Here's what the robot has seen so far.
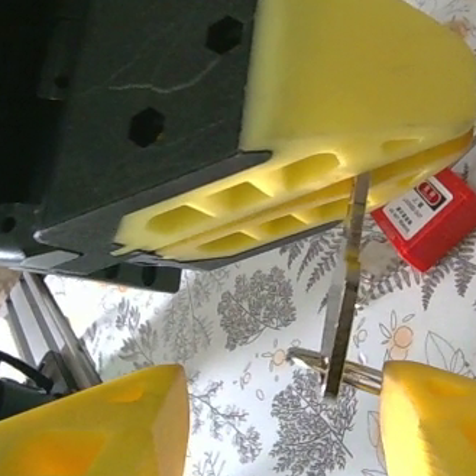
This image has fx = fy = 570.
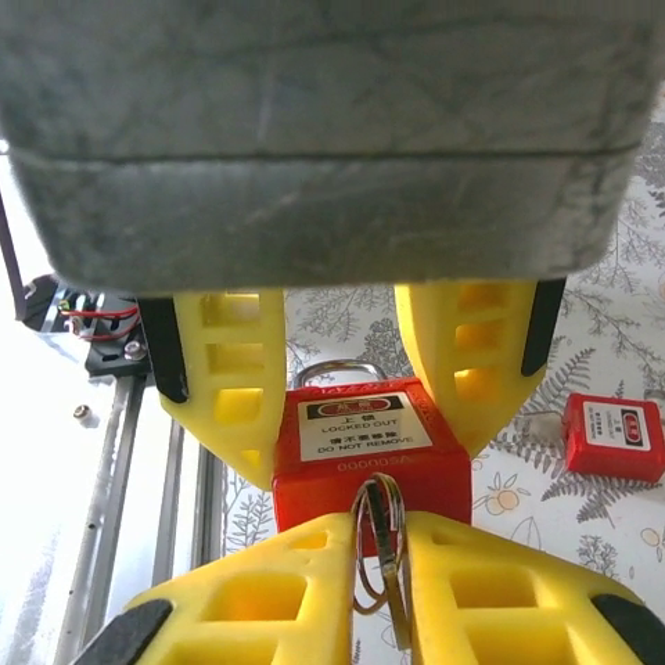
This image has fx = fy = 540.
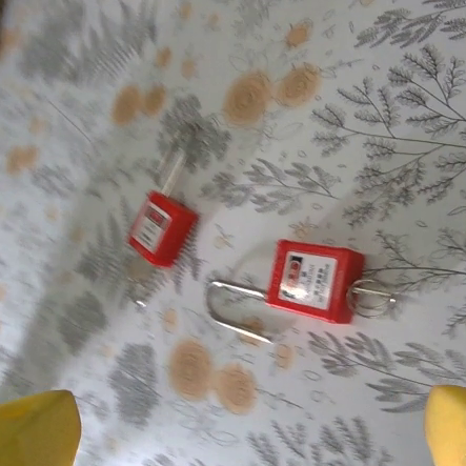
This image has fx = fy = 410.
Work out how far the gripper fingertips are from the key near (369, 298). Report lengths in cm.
14.0
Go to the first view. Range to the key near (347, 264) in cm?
8.8
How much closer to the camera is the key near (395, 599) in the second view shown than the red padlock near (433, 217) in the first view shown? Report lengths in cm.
17.3
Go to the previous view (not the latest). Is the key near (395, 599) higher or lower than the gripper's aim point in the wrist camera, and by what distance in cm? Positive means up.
-0.6
